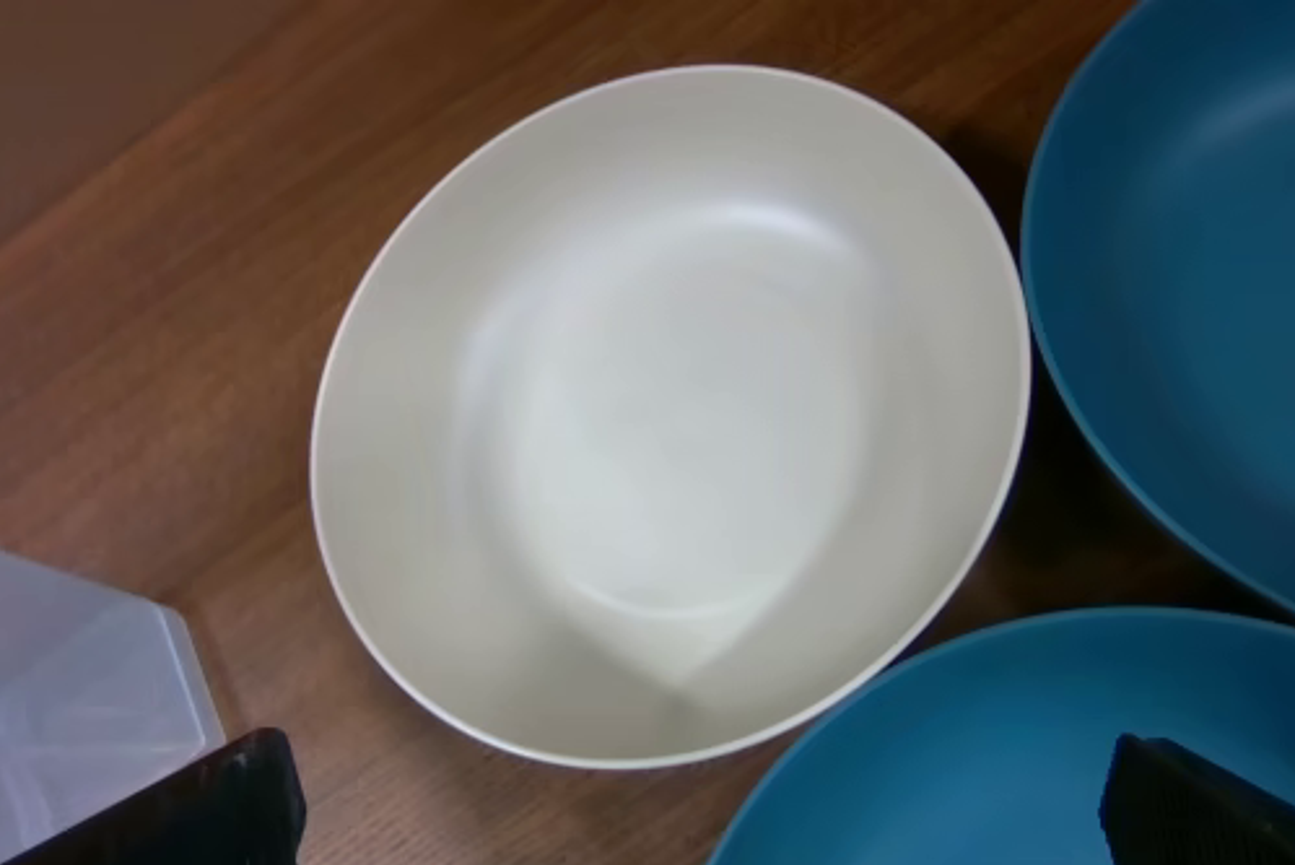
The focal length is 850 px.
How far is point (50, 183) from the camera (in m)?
0.394
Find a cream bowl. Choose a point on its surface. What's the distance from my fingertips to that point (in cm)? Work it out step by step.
Where the fingertips would meet: pixel (722, 774), depth ≈ 9.5 cm
Cream bowl: pixel (683, 419), depth ≈ 27.2 cm
Ahead = object depth - fingertip depth = 27.2 - 9.5 = 17.7 cm
Right of the fingertips ≈ -1.3 cm
Down from the fingertips ≈ -4.9 cm
Distance = √(ahead² + right² + down²) = √(17.7² + (-1.3)² + (-4.9)²) = 18.4 cm
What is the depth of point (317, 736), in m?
0.270
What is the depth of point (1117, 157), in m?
0.241
